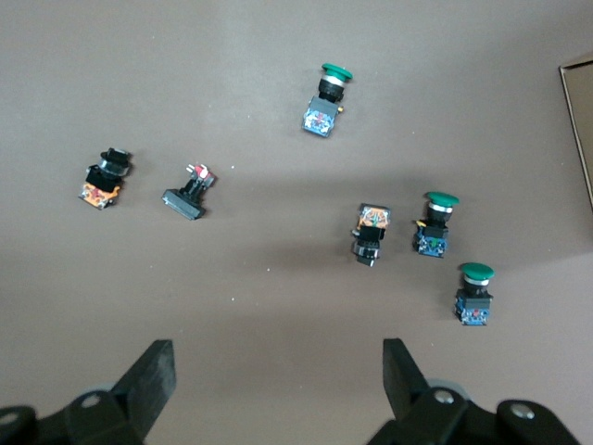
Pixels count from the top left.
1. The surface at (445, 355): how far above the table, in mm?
0
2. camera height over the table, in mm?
461
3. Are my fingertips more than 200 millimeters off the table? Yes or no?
yes
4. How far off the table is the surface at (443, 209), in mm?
29
